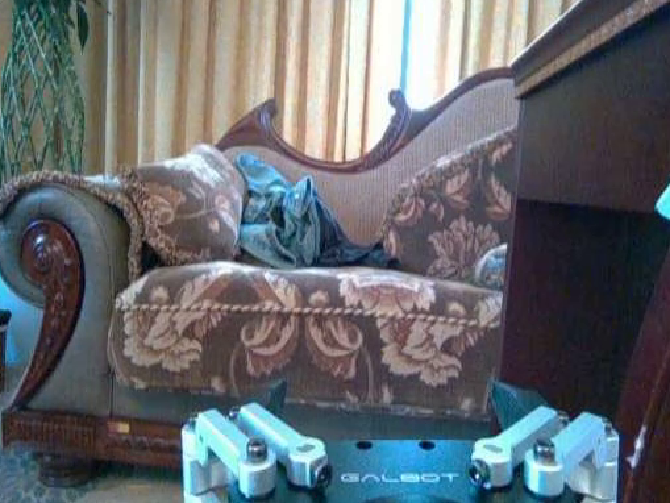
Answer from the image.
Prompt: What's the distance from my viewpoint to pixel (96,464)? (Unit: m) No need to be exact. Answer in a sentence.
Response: The camera is 1.2m from pixel (96,464).

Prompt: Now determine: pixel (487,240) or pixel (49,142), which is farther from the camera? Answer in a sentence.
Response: Pixel (49,142) is further.

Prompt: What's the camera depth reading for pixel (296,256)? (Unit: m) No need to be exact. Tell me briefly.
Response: Close to 1.5m.

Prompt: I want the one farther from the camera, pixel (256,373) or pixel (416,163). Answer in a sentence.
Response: That's pixel (416,163).

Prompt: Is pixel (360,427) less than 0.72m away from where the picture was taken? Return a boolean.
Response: false

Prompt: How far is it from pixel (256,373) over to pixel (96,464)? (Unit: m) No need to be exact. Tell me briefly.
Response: 0.6m or so.

